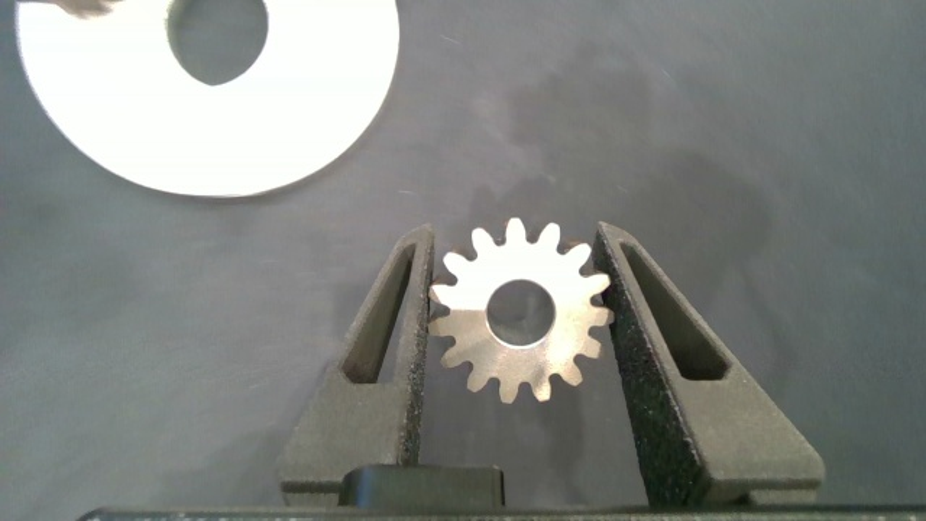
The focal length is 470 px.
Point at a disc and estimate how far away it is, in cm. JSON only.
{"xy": [290, 117], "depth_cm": 19.2}
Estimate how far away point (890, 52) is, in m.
0.21
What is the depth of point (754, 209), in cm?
21.0
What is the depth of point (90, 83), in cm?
18.7
